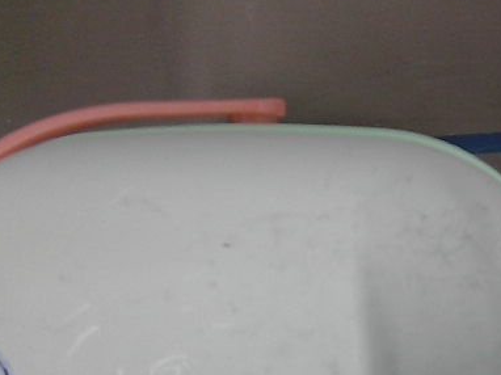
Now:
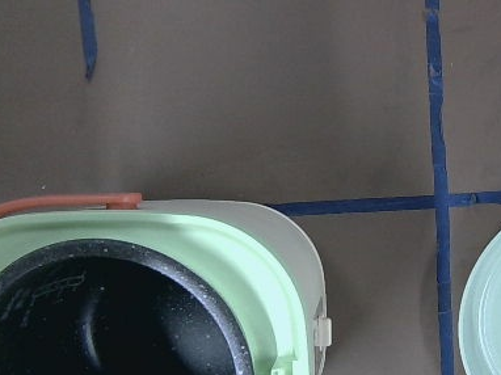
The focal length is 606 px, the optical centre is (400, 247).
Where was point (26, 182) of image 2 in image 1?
[80, 108]
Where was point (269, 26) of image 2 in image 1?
out of view
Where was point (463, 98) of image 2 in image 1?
out of view
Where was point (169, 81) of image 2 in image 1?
out of view
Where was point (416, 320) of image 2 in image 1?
out of view
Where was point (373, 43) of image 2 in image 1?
out of view
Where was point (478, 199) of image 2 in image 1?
out of view
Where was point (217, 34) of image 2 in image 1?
out of view
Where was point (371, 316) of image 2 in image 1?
out of view
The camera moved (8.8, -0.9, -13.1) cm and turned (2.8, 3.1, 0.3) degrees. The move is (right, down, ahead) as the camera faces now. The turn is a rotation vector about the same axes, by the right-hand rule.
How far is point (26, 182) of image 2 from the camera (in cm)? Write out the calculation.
In image 1: (80, 108)
Lens distortion: small
With the camera's turn undone = (80, 108) rotated by (-2.8, -3.1, -0.3) degrees = (40, 137)
Shift in y = 137 − 182 = -45 px
Pixels from centre = 137 − 247 = -110 px
Depth = (focal length × move down − pixels from centre × move ahead) ÷ shift = (606 × (-0.9) − (-110) × (-13.1)) ÷ (-45) = (-545.4 − 1441) ÷ (-45) = -1986.4 ÷ (-45) = 44.1 cm
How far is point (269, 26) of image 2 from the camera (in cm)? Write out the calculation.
In image 1: out of view, so can't triangulate
Depth ≈ 42.9 cm
